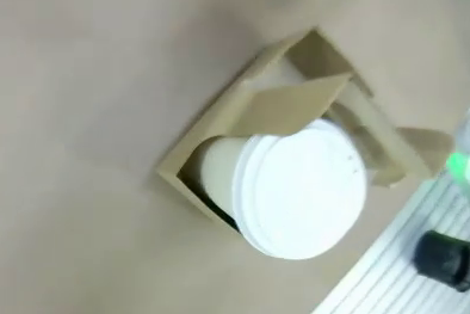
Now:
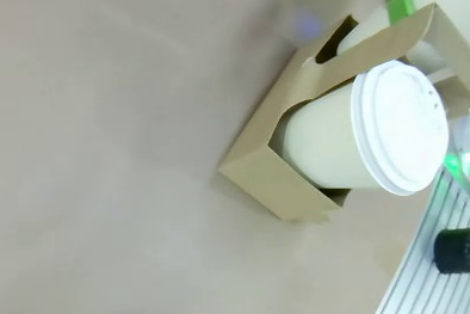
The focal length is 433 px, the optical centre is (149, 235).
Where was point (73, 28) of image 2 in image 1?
[30, 22]
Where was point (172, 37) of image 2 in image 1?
[130, 32]
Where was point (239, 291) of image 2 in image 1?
[161, 285]
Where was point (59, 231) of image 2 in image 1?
[3, 217]
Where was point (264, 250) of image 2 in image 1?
[192, 250]
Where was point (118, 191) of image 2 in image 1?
[57, 186]
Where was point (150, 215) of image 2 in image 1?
[85, 210]
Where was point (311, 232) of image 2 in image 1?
hidden
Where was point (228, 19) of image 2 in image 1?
[196, 11]
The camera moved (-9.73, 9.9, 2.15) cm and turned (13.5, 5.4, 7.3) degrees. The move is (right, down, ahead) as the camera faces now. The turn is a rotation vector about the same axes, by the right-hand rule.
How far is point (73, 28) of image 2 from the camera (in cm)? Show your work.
In image 1: (30, 22)
Lens distortion: too large to triangulate
Depth by eye ≈ 36.9 cm
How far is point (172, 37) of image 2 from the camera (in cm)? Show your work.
In image 1: (130, 32)
Lens distortion: too large to triangulate
Depth by eye ≈ 39.3 cm
